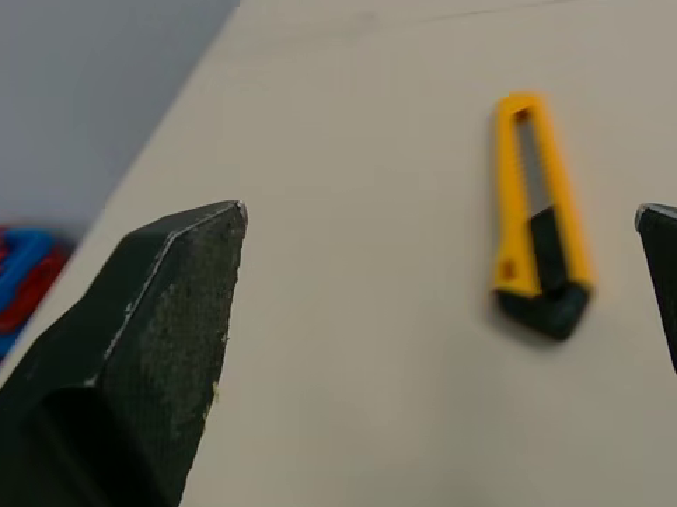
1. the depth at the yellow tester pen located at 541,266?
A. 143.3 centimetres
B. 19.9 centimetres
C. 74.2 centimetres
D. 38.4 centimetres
B.
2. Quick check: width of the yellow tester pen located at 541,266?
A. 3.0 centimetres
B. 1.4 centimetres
A.
